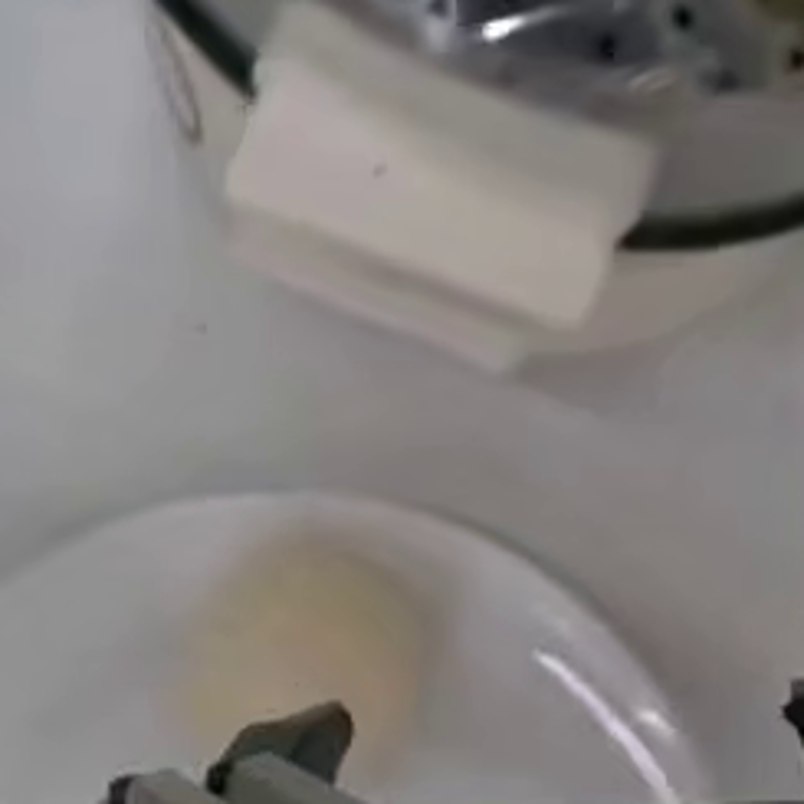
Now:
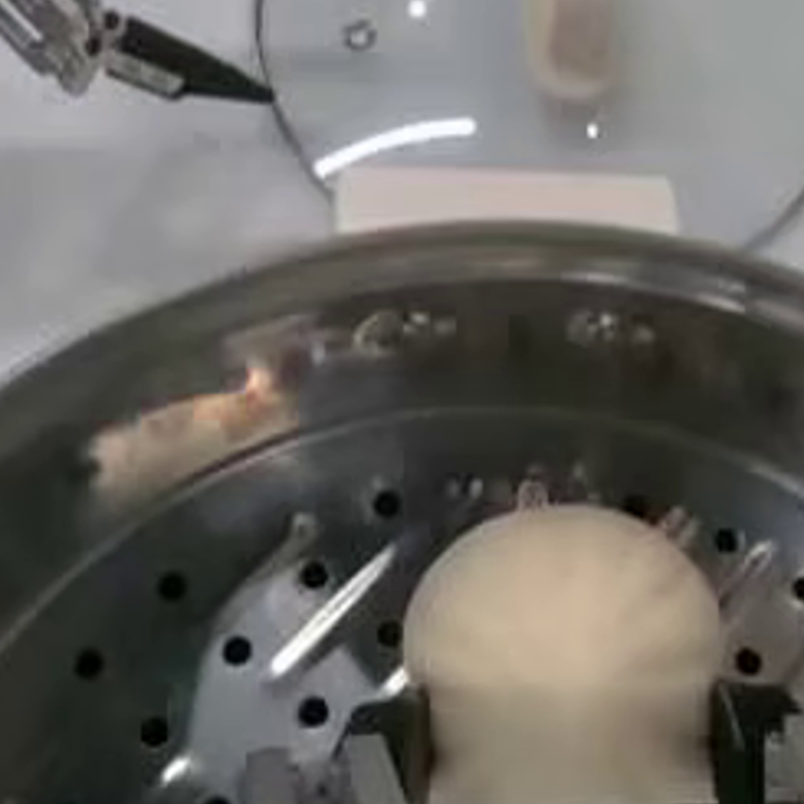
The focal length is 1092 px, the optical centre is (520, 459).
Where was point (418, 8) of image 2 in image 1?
out of view
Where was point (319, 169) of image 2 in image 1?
out of view
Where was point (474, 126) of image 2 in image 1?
out of view
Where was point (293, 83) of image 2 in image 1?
out of view
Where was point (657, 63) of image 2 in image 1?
out of view
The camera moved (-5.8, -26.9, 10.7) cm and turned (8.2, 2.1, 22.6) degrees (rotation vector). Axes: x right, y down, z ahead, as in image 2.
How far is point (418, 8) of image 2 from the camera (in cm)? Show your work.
Same point in image 1: out of view, so can't triangulate
Estimated depth ≈ 48.4 cm
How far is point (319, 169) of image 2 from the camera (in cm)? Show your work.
Same point in image 1: out of view, so can't triangulate
Estimated depth ≈ 45.3 cm
